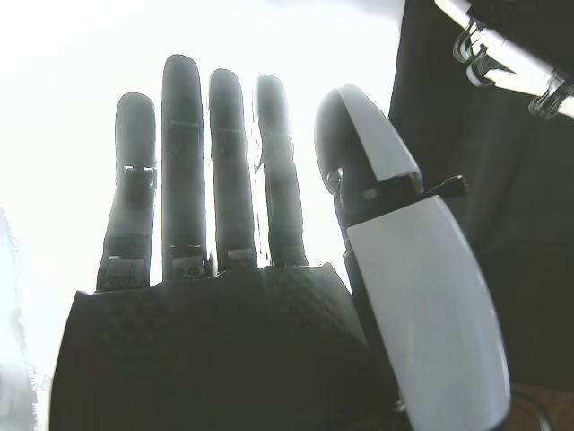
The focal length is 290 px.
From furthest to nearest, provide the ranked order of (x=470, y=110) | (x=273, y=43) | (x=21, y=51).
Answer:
(x=470, y=110) → (x=273, y=43) → (x=21, y=51)

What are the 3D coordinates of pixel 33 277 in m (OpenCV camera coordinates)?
(-0.327, 0.060, 0.349)

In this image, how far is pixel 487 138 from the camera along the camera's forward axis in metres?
0.57

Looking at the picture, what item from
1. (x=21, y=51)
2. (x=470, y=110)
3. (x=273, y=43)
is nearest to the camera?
(x=21, y=51)

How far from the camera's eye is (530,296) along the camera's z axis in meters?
0.66

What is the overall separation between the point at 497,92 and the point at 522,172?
179 mm

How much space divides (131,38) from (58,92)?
0.315ft

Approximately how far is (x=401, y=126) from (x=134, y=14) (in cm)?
47.8

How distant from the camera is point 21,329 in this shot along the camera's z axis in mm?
359

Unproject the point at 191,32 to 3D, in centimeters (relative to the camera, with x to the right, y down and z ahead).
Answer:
(-11.2, -23.0, 32.0)

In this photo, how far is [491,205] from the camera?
0.62m

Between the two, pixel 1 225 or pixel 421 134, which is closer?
pixel 1 225

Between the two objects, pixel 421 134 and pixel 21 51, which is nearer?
pixel 21 51

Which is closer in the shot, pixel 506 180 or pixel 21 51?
pixel 21 51

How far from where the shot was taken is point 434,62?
1.690 ft

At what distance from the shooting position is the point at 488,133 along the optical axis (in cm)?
56.7

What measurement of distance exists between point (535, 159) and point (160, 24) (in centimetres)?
72.1

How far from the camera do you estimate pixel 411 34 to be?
1.586 ft

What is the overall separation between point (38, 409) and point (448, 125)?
2.819 ft

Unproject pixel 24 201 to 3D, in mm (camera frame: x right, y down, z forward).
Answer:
(-303, -34, 312)

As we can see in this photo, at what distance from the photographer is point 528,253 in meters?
0.63

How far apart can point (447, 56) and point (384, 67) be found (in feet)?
0.46

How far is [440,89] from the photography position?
53.5 centimetres
